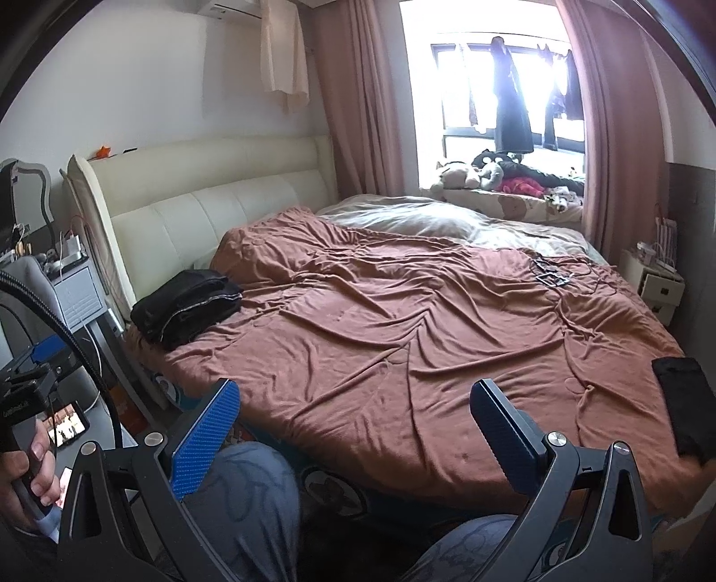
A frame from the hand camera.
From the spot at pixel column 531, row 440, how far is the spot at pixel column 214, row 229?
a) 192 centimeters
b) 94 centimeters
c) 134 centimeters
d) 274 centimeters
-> c
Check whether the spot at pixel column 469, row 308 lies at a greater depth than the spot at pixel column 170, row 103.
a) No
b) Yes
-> a
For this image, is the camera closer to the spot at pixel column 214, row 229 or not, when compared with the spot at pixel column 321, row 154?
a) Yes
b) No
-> a
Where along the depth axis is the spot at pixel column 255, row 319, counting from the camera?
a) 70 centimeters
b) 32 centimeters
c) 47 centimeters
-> a
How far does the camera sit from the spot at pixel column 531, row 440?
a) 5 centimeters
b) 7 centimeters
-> b
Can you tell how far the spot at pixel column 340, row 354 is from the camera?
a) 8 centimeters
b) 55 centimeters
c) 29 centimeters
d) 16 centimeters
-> b
